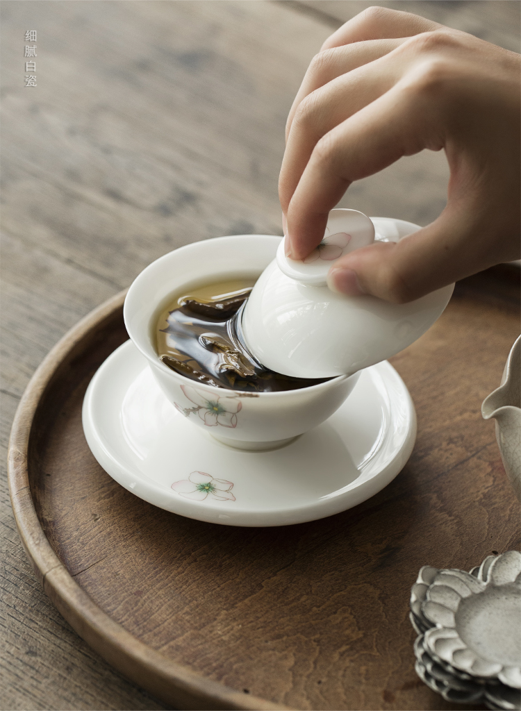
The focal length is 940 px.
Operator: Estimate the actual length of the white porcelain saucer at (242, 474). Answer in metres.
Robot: 0.115 metres
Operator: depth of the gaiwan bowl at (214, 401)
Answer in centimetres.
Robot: 31.4 centimetres
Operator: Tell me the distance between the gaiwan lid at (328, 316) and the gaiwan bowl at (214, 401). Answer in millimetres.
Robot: 47 millimetres
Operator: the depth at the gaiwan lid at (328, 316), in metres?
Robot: 0.307 metres
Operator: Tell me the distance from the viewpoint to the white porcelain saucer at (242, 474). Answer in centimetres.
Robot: 33.6 centimetres
